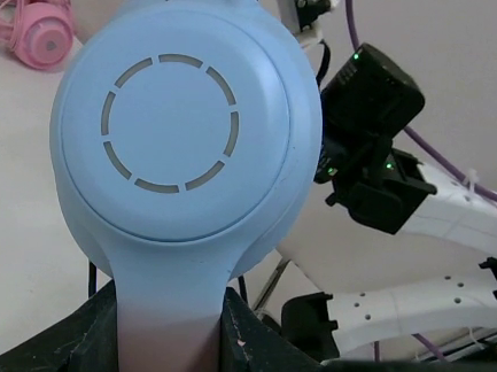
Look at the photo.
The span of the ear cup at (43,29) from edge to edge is 9.2 centimetres.
